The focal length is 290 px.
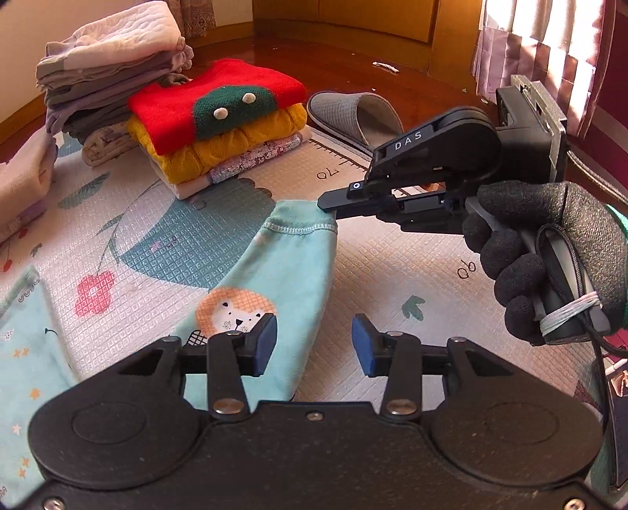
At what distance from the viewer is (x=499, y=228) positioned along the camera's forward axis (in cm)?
14.8

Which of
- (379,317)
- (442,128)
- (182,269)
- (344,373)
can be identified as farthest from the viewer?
(182,269)

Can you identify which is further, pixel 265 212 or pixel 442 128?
pixel 265 212

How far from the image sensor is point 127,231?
289 mm

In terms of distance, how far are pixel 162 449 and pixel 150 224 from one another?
30.8 centimetres

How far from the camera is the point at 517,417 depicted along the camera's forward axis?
47 millimetres

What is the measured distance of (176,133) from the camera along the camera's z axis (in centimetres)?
25.4

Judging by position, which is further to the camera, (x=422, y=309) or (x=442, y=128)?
(x=422, y=309)

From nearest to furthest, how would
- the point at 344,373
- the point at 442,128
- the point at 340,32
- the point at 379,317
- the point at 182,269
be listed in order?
the point at 442,128, the point at 344,373, the point at 379,317, the point at 182,269, the point at 340,32

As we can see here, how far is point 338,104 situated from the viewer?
41.0 cm

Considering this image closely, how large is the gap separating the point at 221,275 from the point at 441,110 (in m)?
0.613

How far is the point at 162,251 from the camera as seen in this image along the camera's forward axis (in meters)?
0.272

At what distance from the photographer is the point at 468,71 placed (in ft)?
2.253

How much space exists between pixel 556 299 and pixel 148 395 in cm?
18.1

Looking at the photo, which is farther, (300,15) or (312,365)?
(300,15)

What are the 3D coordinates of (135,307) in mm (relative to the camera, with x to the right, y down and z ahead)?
(-165, 50, 228)

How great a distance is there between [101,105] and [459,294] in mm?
563

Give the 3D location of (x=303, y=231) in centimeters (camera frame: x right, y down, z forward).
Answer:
(-1.0, -1.8, 24.5)

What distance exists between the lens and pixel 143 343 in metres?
0.207

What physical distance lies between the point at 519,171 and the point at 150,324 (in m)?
0.303

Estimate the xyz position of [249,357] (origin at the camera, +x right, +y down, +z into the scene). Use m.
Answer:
(-0.022, 0.035, 0.092)

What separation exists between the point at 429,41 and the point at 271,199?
85.8cm

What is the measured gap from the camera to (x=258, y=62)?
0.817 metres
